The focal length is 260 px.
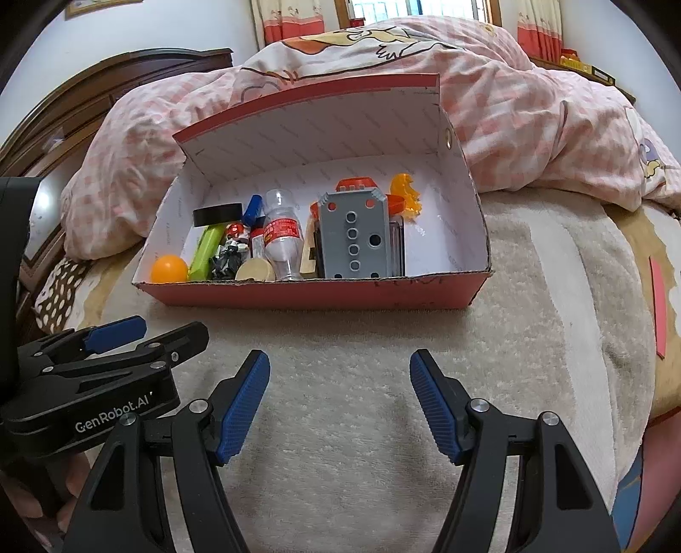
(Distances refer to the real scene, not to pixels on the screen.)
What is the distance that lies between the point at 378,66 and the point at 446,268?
22.4 cm

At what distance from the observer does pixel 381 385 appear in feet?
0.473

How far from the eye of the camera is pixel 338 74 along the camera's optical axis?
216 millimetres

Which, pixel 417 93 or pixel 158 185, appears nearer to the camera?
pixel 417 93

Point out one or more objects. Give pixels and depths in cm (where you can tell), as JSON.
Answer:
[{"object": "red cardboard box", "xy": [324, 295], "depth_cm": 15.9}, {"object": "pink checked duvet", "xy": [532, 110], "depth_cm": 17.3}, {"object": "wooden headboard", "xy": [85, 106]}, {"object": "orange ball", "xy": [169, 269], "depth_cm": 19.8}, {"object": "grey block", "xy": [356, 240], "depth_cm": 15.9}, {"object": "clear bottle", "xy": [282, 238]}]

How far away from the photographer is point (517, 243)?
0.629 ft

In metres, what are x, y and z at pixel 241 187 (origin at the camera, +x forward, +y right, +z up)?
(0.269, -0.113, 0.113)

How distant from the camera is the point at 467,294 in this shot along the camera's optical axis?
14.5cm

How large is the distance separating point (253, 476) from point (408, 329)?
13.6 cm

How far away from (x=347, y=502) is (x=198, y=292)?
0.170 m

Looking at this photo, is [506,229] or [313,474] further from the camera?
[506,229]

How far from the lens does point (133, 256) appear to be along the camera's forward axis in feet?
1.039

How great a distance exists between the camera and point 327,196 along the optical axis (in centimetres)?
15.6

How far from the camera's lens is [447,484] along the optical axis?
0.326ft

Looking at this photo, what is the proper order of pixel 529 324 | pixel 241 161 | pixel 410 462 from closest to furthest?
pixel 410 462
pixel 529 324
pixel 241 161

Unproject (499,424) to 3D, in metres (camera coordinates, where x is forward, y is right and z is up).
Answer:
(0.062, 0.049, -0.043)

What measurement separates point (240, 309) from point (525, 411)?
0.215 meters

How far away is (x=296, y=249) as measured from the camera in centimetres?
18.4
